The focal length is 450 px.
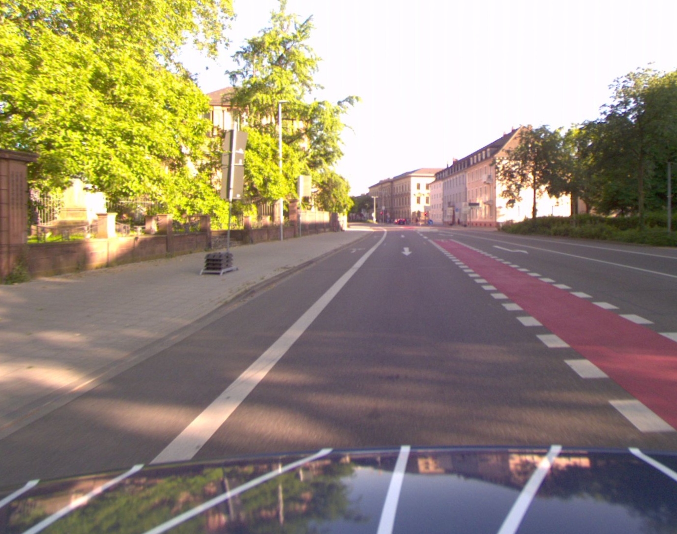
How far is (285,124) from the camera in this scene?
155ft

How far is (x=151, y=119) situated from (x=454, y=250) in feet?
43.1

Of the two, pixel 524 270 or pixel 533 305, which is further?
pixel 524 270

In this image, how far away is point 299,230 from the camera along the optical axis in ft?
109

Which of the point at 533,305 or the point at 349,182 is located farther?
the point at 349,182

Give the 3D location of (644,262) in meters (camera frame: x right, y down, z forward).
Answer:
(10.23, -0.10, 13.48)

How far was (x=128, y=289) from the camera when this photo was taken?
1050 cm

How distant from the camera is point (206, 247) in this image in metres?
19.0

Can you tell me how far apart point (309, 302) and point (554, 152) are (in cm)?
3522

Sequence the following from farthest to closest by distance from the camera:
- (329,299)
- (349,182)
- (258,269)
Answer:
(349,182) → (258,269) → (329,299)

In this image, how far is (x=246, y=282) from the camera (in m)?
11.4

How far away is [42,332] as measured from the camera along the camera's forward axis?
7.30m

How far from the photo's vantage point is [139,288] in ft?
34.9

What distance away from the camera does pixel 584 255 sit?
1593 cm

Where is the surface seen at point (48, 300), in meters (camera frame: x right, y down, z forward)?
(-5.25, 0.55, 9.35)

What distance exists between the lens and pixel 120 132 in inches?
455

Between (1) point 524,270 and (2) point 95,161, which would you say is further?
(1) point 524,270

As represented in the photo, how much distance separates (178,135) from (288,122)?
116ft

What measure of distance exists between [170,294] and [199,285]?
3.54 feet

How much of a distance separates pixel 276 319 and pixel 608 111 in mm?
22581

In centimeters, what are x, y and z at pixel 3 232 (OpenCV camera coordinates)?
(-656, -76, 1009)

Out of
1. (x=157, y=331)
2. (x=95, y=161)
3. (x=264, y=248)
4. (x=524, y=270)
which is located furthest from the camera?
(x=264, y=248)

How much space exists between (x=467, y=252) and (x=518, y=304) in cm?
1149
